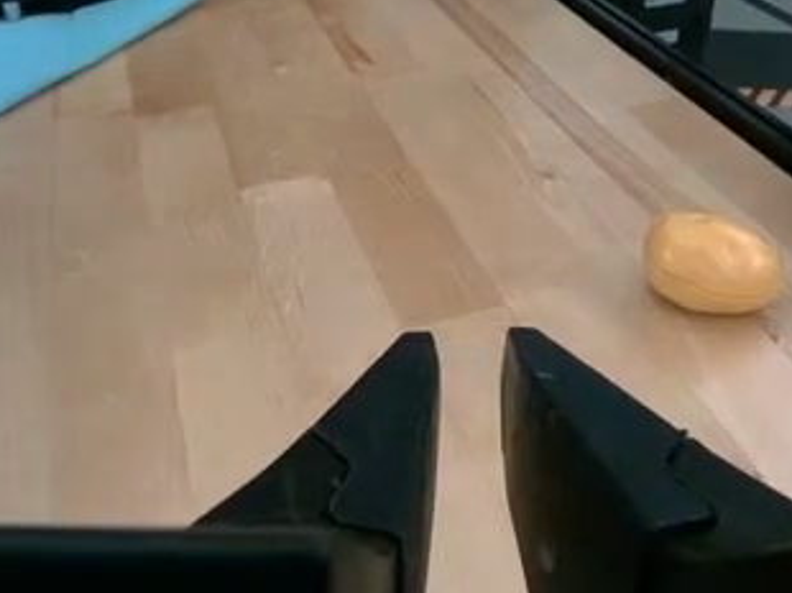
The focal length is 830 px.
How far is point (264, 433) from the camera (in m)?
0.305
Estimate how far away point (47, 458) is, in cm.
29.6
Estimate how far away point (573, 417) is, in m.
0.077
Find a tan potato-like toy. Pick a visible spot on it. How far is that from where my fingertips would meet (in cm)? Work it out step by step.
Where the fingertips would meet: pixel (472, 367), depth ≈ 11.0 cm
Tan potato-like toy: pixel (714, 267), depth ≈ 33.6 cm
Forward = object depth − fingertip depth = 33.6 − 11.0 = 22.6 cm
Right of the fingertips ≈ 11.9 cm
Down from the fingertips ≈ -0.1 cm
Distance = √(forward² + right² + down²) = √(22.6² + 11.9² + (-0.1)²) = 25.5 cm
